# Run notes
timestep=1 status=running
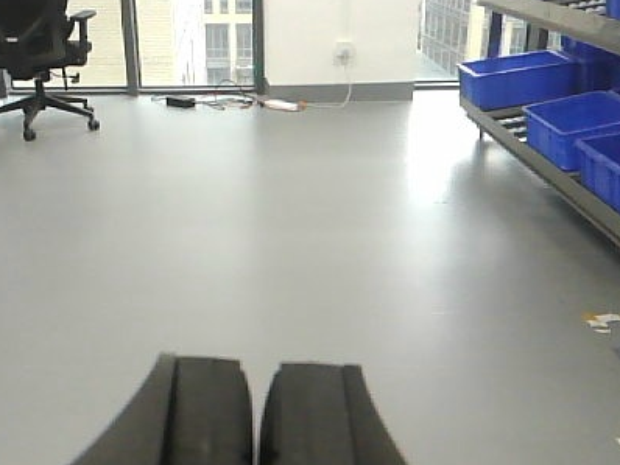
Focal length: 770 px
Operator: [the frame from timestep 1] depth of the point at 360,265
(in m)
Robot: 2.49
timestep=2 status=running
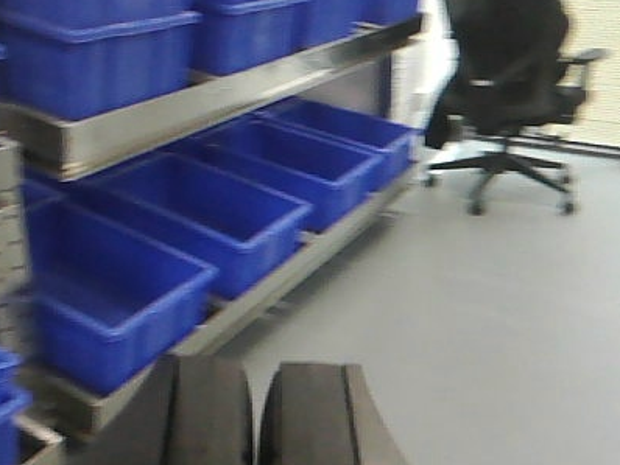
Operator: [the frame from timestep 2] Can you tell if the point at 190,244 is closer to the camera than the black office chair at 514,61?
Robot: Yep
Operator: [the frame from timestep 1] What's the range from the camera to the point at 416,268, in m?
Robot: 2.47
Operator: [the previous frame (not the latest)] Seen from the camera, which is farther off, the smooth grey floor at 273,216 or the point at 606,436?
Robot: smooth grey floor at 273,216
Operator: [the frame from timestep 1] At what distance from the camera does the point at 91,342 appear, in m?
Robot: 2.00
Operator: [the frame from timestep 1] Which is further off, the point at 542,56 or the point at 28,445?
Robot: point at 542,56
